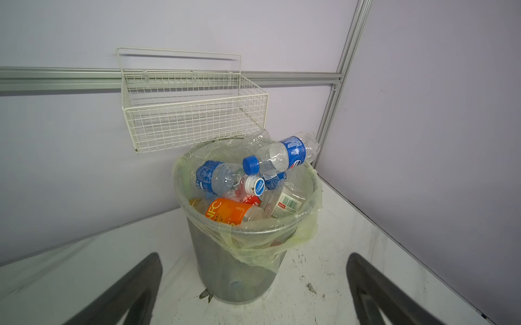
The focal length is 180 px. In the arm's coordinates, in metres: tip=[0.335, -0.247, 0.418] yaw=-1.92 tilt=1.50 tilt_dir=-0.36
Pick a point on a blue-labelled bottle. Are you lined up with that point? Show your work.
Blue-labelled bottle: pixel (285, 154)
Going straight down, the gripper lands: below the picture
Gap right in the picture ≈ 0.063 m
Gap up in the picture ≈ 0.225 m
Picture right, in the arm's axes = (cos(yaw), sin(yaw)) = (cos(-1.92), sin(-1.92)) = (-0.342, -0.940)
Picture up, in the arm's axes = (-sin(yaw), cos(yaw)) = (0.940, -0.342)
Move = gap right × picture right + gap up × picture up = 0.063 × (-0.342, -0.940) + 0.225 × (0.940, -0.342) = (0.190, -0.136) m
Goal = tip + move = (0.335, -0.247) + (0.190, -0.136) = (0.525, -0.383) m
Distance to move = √(0.190² + (-0.136)²) = 0.234 m
Lined up (within 0.02 m)? 0.234 ≥ 0.02, so no
